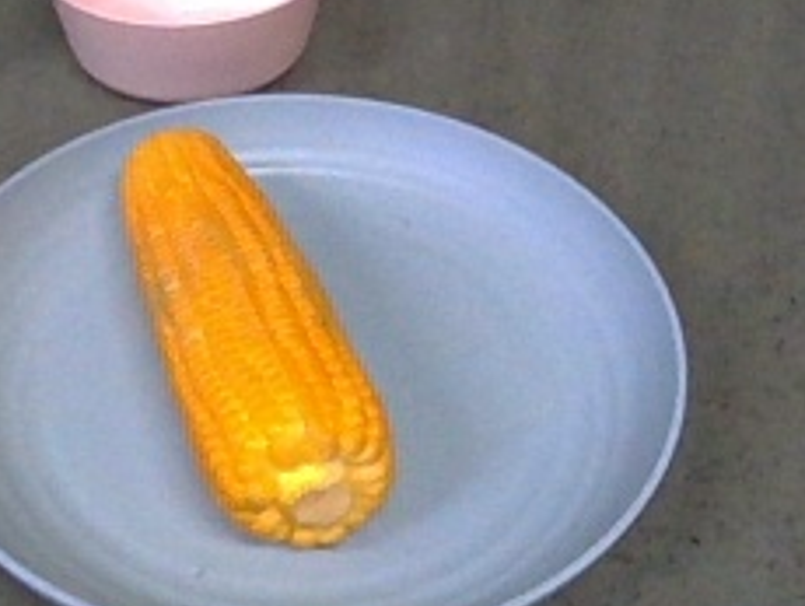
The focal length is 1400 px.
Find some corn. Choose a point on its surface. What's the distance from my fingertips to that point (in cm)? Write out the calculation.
Where the fingertips would meet: at (359, 421), depth ≈ 10.0 cm
Corn: at (285, 408), depth ≈ 35.0 cm
Forward = object depth - fingertip depth = 35.0 - 10.0 = 25.0 cm
Right of the fingertips ≈ 0.1 cm
Down from the fingertips ≈ 5.3 cm
Total distance = √(forward² + right² + down²) = √(25.0² + 0.1² + 5.3²) = 25.6 cm
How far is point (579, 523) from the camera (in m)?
0.359
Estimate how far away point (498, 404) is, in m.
0.407
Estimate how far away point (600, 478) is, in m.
0.374
